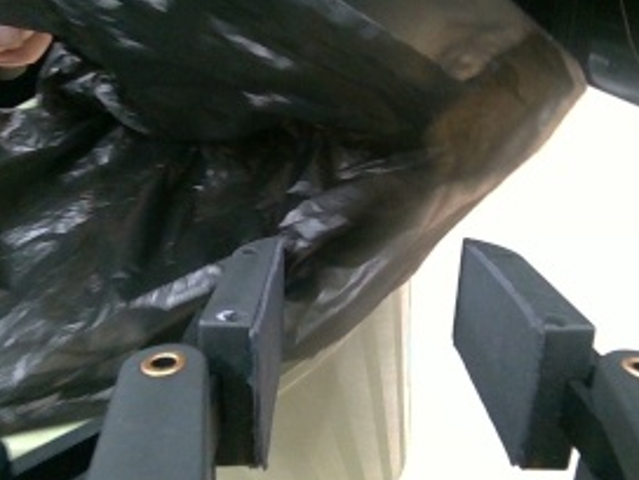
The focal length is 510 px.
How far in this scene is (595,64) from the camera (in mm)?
1545

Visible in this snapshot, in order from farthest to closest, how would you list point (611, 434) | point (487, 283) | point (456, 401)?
point (456, 401) → point (487, 283) → point (611, 434)

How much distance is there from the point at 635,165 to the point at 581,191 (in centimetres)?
5.6

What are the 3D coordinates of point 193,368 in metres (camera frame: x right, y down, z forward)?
(-0.017, 0.017, 0.069)

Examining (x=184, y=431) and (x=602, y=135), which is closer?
(x=184, y=431)

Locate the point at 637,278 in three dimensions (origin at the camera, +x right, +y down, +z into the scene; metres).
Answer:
(0.212, 0.026, 0.337)

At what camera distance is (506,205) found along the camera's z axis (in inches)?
16.17

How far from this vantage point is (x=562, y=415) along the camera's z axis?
2.69 inches

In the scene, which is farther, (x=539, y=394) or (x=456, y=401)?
(x=456, y=401)

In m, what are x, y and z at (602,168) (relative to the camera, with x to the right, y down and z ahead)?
(0.235, -0.060, 0.421)

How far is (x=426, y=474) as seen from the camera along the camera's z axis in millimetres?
276

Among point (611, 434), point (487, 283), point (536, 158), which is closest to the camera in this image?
point (611, 434)

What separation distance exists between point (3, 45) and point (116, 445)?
0.884ft

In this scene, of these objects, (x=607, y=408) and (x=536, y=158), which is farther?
(x=536, y=158)

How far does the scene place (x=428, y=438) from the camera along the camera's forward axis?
290mm

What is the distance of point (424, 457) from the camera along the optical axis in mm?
282

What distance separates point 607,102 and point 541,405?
1.670 feet

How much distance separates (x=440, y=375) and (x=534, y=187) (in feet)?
0.64

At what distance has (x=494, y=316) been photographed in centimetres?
8.1

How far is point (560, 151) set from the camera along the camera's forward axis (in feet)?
1.47

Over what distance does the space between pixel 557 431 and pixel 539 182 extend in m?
0.39

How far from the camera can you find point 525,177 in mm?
431
